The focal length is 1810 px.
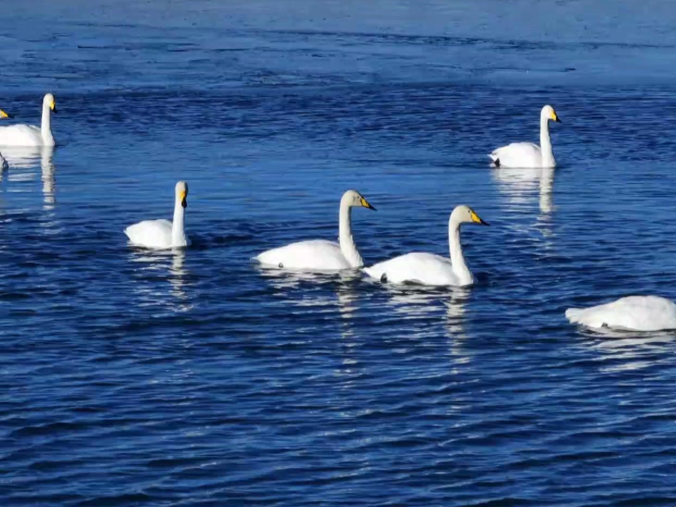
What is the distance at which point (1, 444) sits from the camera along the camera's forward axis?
547 inches

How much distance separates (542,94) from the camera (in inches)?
1606

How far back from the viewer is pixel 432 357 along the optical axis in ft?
55.4

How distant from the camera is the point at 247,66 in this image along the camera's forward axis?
4663cm

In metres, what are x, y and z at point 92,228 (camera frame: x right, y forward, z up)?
(-3.28, 23.97, 0.34)

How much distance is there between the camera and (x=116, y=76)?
44.5 meters

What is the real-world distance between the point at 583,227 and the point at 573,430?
10.1 meters

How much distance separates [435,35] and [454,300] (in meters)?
38.0

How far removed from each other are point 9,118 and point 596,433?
23.5 meters

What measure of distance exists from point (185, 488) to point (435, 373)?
3990 mm

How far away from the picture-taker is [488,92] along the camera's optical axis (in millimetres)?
41180

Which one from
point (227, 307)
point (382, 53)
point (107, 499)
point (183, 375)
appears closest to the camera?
point (107, 499)

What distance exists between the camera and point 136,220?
974 inches

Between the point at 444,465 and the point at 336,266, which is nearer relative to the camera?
the point at 444,465

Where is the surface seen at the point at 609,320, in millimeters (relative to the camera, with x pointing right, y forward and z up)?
(2668, 17876, -661)

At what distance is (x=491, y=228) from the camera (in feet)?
80.2

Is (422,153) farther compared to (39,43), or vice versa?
(39,43)

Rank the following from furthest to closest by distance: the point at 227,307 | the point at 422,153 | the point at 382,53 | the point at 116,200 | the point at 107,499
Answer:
the point at 382,53 > the point at 422,153 > the point at 116,200 > the point at 227,307 > the point at 107,499

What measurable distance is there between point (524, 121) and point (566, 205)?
34.4 feet

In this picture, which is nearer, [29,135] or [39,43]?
[29,135]

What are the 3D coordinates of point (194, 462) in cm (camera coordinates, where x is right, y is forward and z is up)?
(-107, 1344, -156)

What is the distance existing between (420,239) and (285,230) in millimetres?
1838

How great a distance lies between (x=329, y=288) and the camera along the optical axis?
20.3 m
